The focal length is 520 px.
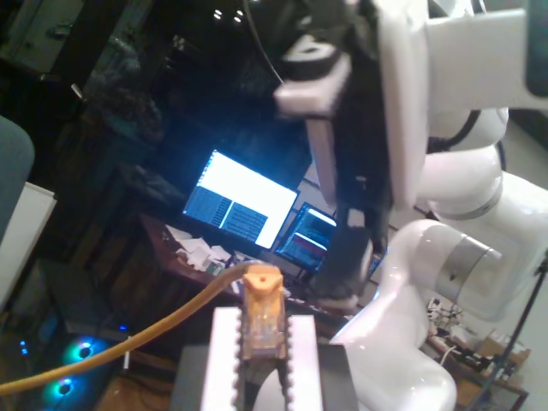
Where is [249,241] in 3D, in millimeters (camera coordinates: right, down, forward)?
(-139, 179, 2862)

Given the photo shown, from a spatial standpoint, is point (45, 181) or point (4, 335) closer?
point (4, 335)

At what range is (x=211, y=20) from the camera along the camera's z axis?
10.477 ft

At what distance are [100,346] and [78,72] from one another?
175.7 centimetres

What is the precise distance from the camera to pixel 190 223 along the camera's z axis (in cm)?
273.0

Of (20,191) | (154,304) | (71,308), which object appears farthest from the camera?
(154,304)

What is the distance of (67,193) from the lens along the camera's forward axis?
9.727 ft

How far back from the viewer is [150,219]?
2664mm

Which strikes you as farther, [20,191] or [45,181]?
[45,181]

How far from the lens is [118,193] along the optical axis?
3045mm

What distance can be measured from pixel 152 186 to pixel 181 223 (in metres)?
0.40

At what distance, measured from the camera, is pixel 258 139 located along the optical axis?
341.7 cm

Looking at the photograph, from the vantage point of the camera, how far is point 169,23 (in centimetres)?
310.4

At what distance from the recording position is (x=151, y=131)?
3.14 metres

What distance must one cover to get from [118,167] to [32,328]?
1.39m

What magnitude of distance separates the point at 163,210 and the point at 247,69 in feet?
3.48

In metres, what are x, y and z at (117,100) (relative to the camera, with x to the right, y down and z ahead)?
(-0.911, -0.630, 3.044)

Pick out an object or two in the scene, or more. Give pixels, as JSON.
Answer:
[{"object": "clear plug", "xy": [261, 321]}]
